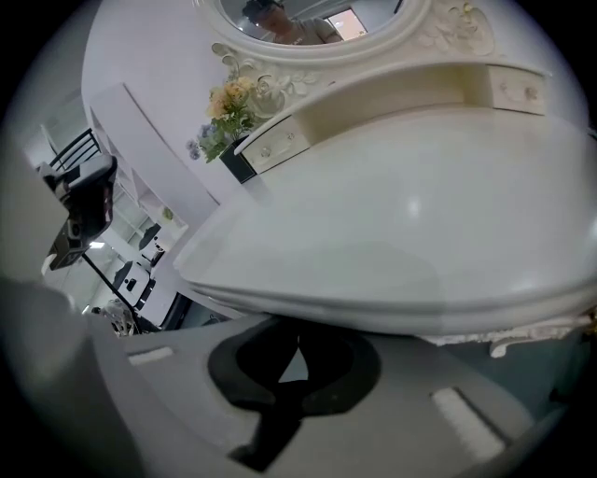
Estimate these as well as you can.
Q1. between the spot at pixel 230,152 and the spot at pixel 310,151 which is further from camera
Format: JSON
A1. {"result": "spot at pixel 230,152"}

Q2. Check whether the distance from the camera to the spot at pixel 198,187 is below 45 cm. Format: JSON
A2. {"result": false}

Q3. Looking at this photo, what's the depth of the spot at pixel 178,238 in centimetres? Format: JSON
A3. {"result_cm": 67.2}

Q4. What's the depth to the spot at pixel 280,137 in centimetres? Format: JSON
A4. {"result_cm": 26.8}

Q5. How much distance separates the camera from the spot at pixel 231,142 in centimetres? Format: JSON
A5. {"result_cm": 41.8}

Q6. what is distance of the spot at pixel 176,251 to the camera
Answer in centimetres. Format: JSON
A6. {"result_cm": 65.1}

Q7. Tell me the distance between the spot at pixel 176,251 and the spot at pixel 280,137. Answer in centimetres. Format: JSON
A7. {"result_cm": 81.6}

